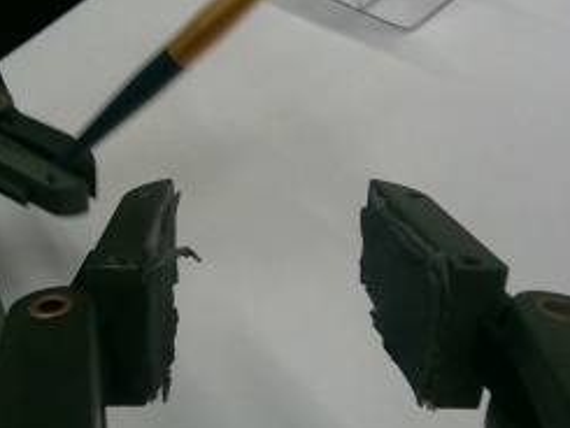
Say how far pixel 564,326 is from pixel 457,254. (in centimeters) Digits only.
1.6
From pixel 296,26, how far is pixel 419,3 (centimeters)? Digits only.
8.1
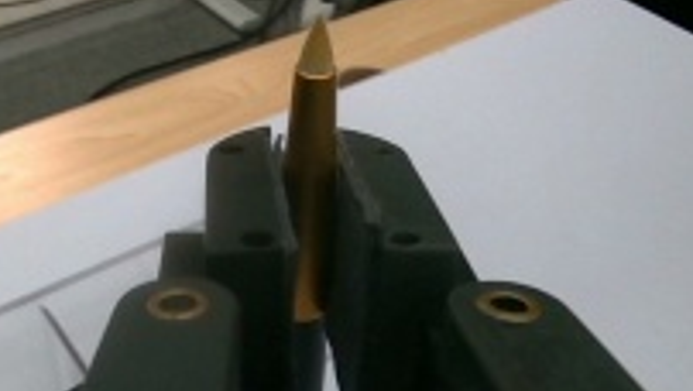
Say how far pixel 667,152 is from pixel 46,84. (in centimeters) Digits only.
148.5
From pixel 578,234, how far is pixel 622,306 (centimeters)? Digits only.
5.3
